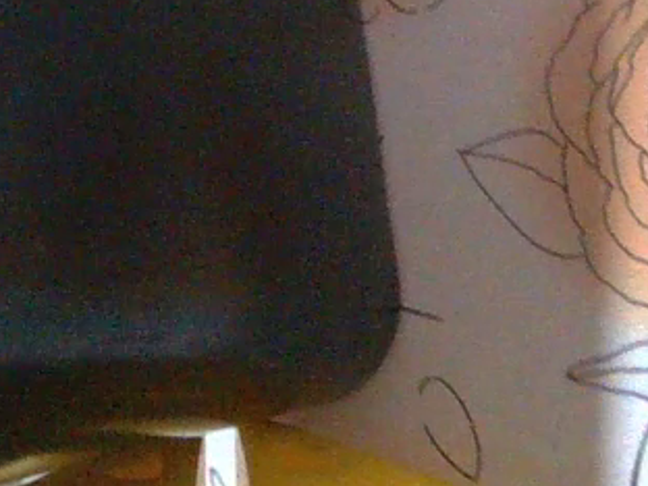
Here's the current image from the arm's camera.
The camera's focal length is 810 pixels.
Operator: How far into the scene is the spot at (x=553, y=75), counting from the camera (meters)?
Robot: 0.087 meters
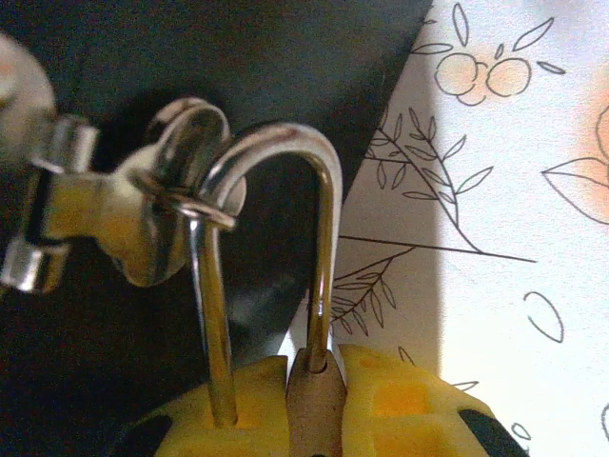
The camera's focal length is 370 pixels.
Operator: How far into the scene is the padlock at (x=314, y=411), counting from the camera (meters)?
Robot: 0.078 meters
